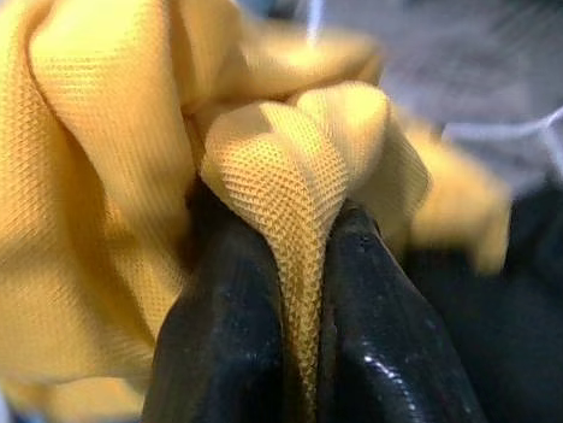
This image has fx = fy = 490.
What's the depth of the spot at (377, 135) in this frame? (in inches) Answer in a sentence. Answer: The spot at (377, 135) is at a depth of 4 in.
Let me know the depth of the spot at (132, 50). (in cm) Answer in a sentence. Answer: The estimated depth of the spot at (132, 50) from the camera is 6 cm.
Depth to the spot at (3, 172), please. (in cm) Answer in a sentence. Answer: The spot at (3, 172) is at a depth of 6 cm.
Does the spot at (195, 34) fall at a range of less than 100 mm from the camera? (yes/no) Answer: Yes
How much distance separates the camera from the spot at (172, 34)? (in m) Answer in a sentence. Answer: The distance between the lens and the spot at (172, 34) is 0.07 m.
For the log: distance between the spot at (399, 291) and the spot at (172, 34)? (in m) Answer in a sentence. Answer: Measured point to point, the spot at (399, 291) and the spot at (172, 34) are 0.05 m apart.
